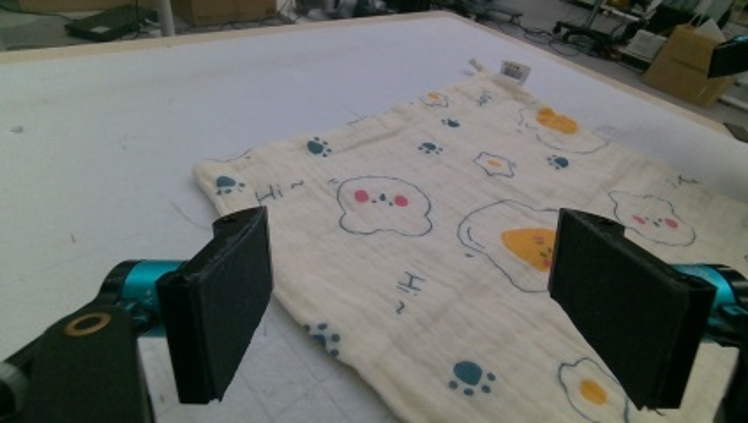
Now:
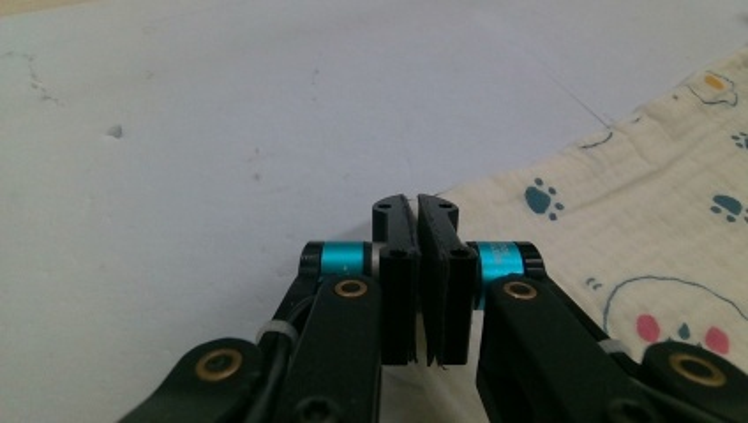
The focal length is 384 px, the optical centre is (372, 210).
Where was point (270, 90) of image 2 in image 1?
[137, 107]
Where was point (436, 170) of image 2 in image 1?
[248, 139]
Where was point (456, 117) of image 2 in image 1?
[265, 115]
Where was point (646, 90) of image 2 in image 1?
[394, 100]
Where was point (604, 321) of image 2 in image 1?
[337, 195]
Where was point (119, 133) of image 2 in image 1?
[20, 130]
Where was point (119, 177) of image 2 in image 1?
[20, 150]
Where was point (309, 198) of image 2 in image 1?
[160, 154]
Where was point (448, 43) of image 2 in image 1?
[267, 82]
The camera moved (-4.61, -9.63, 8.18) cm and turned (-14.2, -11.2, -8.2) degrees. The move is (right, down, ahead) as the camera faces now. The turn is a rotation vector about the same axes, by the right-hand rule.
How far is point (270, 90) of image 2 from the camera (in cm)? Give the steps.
In image 1: (137, 107)
Lens distortion: small
Corrected for the turn = (137, 107) rotated by (14.2, 11.2, 8.2) degrees = (235, -18)
Shift in y = -18 - 90 = -108 px
Pixels from centre = -18 - 210 = -228 px
Depth = (focal length · move down - pixels from centre · move ahead) / shift = (384 · (-9.63) - (-228) · 8.18) / (-108) = (-3697.92 - (-1865.04)) / (-108) = -1832.88 / (-108) = 17.0 cm
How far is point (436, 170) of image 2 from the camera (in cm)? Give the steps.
In image 1: (248, 139)
Lens distortion: small
Corrected for the turn = (248, 139) rotated by (14.2, 11.2, 8.2) degrees = (339, 26)
Shift in y = 26 - 170 = -144 px
Pixels from centre = 26 - 210 = -184 px
Depth = (focal length · move down - pixels from centre · move ahead) / shift = (384 · (-9.63) - (-184) · 8.18) / (-144) = (-3697.92 - (-1505.12)) / (-144) = -2192.8 / (-144) = 15.2 cm
